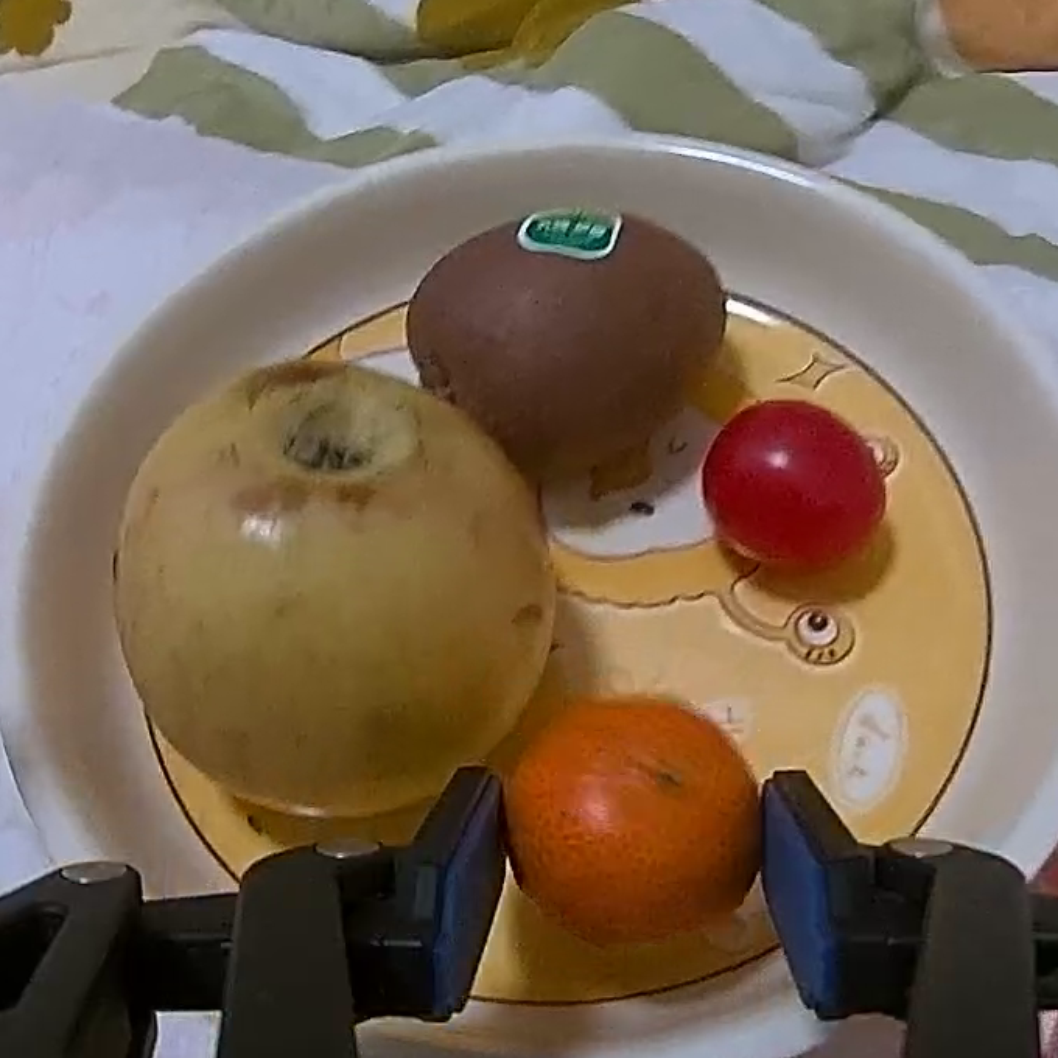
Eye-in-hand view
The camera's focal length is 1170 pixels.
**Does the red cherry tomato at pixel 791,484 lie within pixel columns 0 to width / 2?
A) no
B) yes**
A) no

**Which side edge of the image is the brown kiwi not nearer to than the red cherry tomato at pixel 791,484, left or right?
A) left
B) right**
B) right

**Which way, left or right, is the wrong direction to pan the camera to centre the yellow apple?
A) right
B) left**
A) right

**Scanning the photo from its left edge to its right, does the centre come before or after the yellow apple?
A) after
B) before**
A) after

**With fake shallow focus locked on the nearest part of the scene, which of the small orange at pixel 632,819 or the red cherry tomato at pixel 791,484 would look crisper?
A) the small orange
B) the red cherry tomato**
A) the small orange

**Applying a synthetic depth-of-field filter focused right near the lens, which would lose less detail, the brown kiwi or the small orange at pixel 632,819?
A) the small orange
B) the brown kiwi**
A) the small orange

